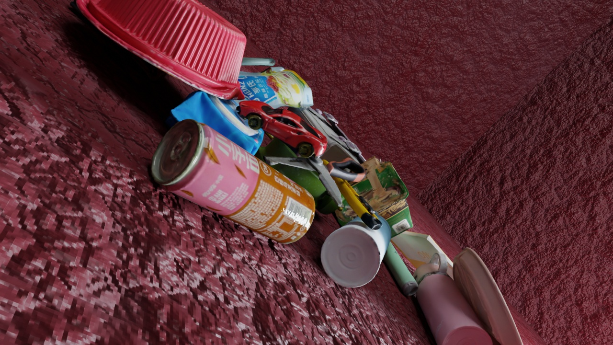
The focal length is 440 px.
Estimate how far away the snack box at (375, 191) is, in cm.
74.0
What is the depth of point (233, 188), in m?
0.346
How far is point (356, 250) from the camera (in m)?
0.526
